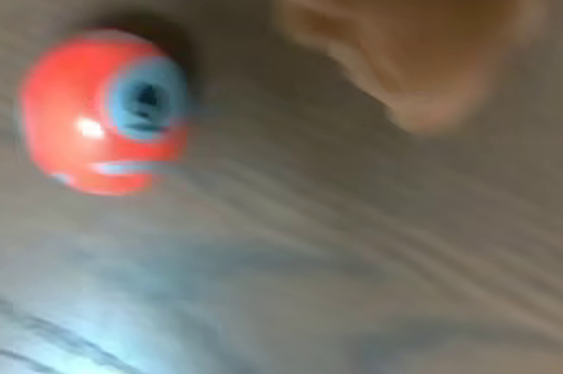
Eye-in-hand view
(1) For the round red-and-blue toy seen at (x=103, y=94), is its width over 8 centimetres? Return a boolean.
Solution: False
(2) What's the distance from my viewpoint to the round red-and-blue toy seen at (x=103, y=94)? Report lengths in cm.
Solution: Approx. 23.5 centimetres.
